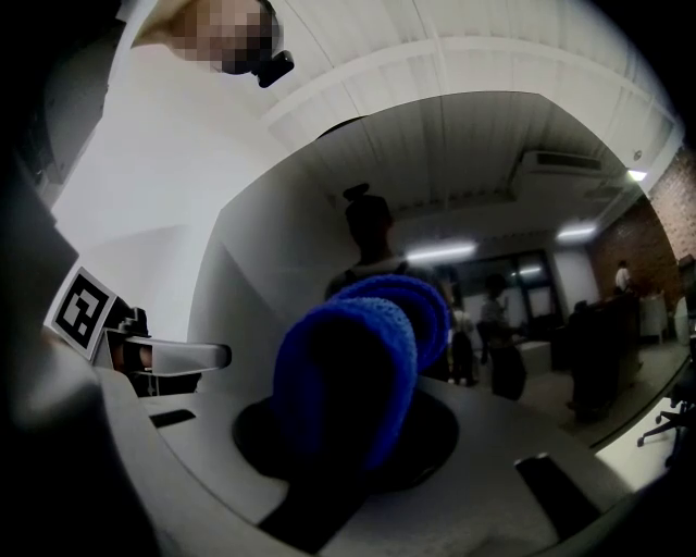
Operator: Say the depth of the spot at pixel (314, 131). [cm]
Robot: The spot at pixel (314, 131) sits about 117.7cm away.
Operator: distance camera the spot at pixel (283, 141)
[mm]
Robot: 1208mm.
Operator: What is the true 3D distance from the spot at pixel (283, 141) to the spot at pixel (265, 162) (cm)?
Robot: Around 45.3cm, point to point.
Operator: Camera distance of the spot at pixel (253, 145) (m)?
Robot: It's 0.893m away.
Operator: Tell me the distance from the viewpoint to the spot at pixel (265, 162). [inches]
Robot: It's roughly 39.4in from the lens.
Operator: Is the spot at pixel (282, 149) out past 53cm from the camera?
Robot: yes
